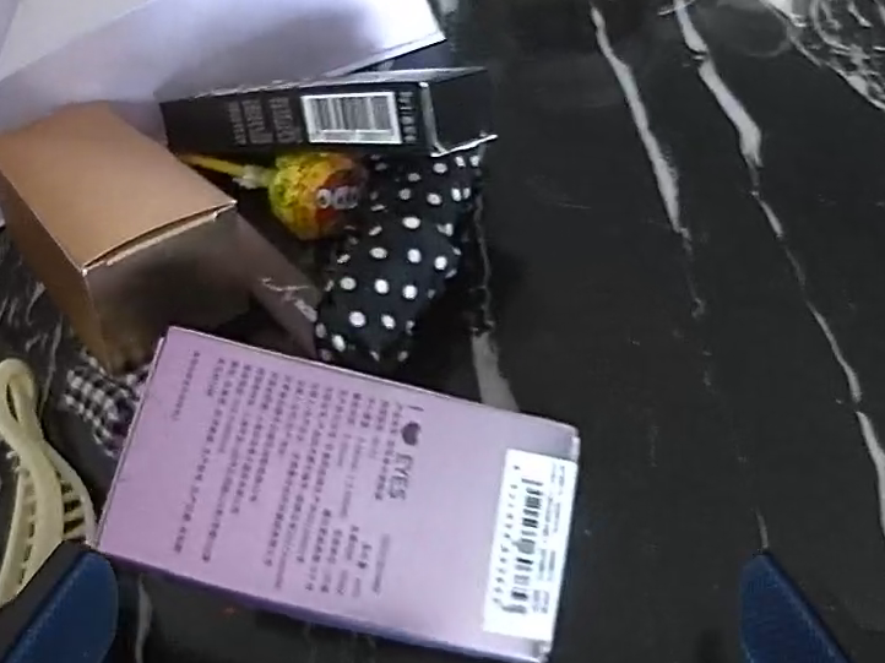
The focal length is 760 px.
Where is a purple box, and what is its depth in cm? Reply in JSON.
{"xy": [347, 509], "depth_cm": 14.1}
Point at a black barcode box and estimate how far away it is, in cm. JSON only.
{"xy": [329, 110], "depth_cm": 18.4}
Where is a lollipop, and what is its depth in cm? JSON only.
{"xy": [316, 196], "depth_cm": 20.0}
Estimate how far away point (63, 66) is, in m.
0.22
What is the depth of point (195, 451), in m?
0.14
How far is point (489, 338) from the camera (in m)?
0.19
